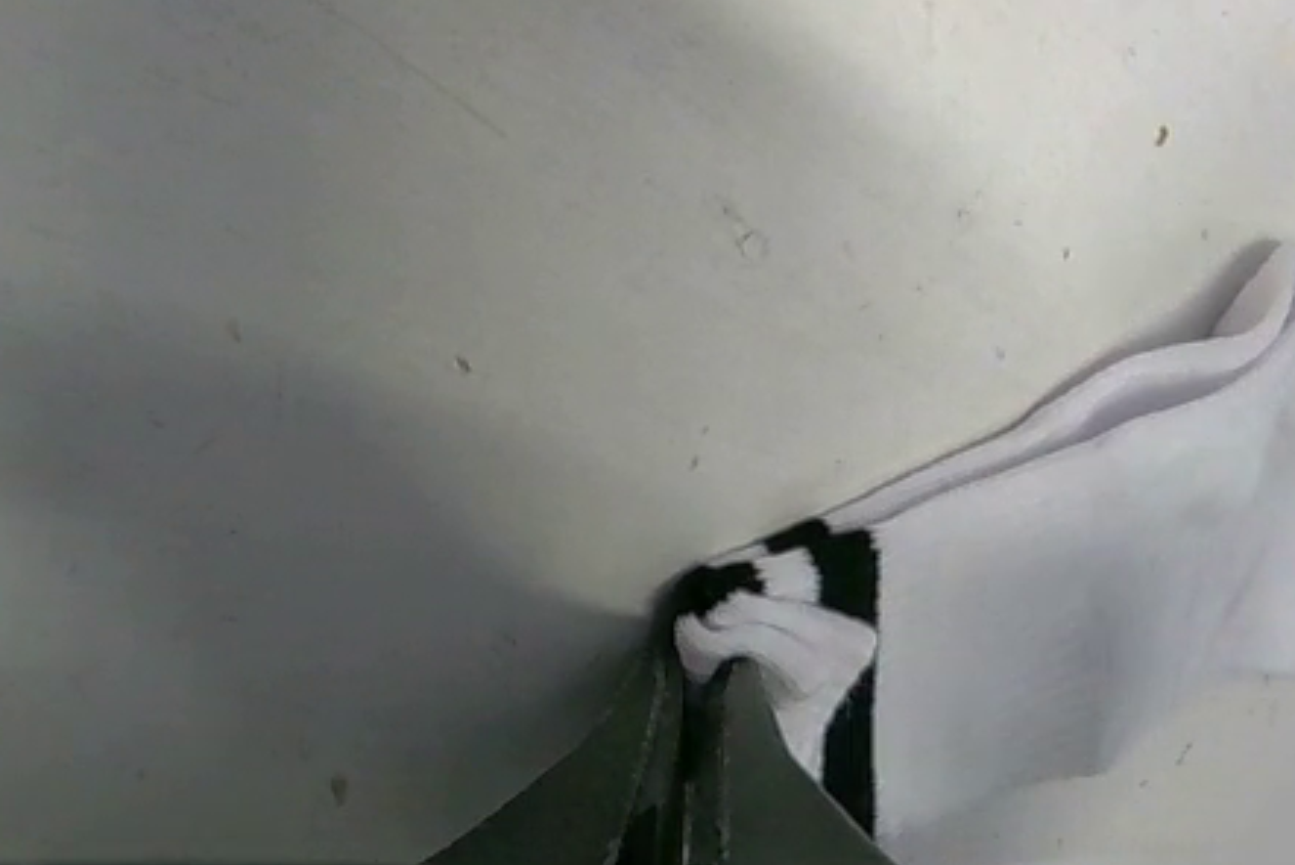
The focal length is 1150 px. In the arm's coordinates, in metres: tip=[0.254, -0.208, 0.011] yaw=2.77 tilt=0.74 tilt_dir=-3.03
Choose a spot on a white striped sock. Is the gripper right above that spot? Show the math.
White striped sock: at (1193, 564)
Spot straight below the gripper: (678, 656)
Gap right in the image ≈ 0.117 m
Gap up in the image ≈ -0.027 m (measured in the arm's xy plane; from this camera angle, the point appears above the landing spot)
Image right, in the arm's axes = (cos(yaw), sin(yaw)) = (cos(2.77), sin(2.77)) = (-0.932, 0.363)
Image up, in the arm's axes = (-sin(yaw), cos(yaw)) = (-0.363, -0.932)
Move = gap right × image right + gap up × image up = 0.117 × (-0.932, 0.363) + (-0.027) × (-0.363, -0.932) = (-0.099, 0.068) m
Target = tip + move = (0.254, -0.208) + (-0.099, 0.068) = (0.155, -0.140) m
Distance to move = √((-0.099)² + 0.068²) = 0.120 m
Lined up (within 0.02 m)? 0.120 ≥ 0.02, so no
